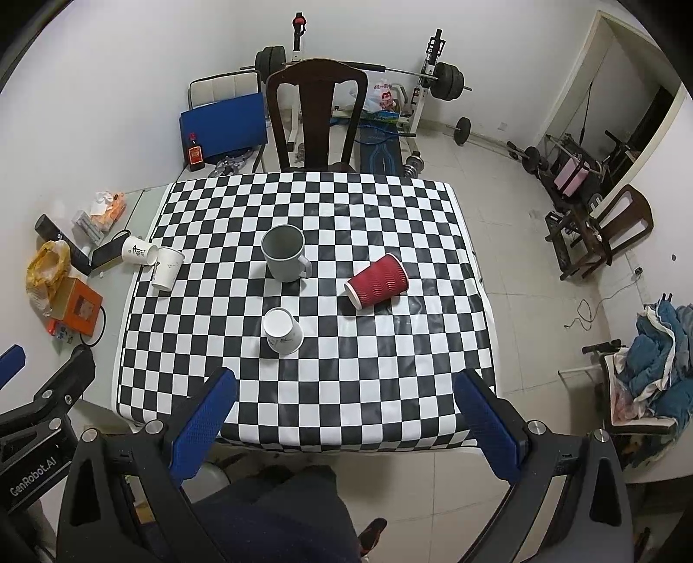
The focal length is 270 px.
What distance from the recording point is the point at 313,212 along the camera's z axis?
668 mm

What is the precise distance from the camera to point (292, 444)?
0.447 m

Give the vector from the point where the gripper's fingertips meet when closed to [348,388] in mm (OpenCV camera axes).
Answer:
(7, 144, 369)

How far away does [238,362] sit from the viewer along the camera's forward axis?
0.498m

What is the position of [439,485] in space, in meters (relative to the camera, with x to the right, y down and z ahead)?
(0.458, 0.916, 0.989)

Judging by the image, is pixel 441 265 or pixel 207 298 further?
pixel 441 265

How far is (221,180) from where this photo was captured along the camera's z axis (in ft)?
2.309

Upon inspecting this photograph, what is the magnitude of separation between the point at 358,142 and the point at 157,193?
1489 millimetres

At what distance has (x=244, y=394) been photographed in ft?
1.550

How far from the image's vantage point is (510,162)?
2.220 meters

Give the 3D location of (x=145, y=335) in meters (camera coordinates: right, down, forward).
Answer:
(-0.463, 0.095, 0.494)

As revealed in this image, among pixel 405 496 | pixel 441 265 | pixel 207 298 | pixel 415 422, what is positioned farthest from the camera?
pixel 405 496

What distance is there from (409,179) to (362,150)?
1.142m

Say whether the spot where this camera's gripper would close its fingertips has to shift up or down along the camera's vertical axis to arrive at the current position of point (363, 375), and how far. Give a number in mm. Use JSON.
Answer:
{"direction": "down", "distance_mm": 121}

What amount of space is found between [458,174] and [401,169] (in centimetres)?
62.6

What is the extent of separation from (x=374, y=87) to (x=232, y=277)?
188.7 centimetres

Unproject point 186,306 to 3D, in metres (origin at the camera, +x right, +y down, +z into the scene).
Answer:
(-0.358, 0.026, 0.535)

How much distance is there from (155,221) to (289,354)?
1.875ft

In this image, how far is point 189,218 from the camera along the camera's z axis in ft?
2.096

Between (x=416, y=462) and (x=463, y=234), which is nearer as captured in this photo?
(x=463, y=234)

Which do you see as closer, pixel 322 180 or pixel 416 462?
pixel 322 180

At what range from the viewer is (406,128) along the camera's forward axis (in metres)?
1.967

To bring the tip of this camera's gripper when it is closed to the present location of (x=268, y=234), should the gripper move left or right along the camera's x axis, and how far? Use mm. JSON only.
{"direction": "left", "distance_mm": 152}

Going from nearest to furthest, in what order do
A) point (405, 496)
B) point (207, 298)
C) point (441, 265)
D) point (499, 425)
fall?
1. point (499, 425)
2. point (207, 298)
3. point (441, 265)
4. point (405, 496)

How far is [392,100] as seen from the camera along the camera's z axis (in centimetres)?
164.7

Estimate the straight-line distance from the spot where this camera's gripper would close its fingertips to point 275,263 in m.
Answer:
0.402

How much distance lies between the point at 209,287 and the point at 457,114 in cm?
267.1
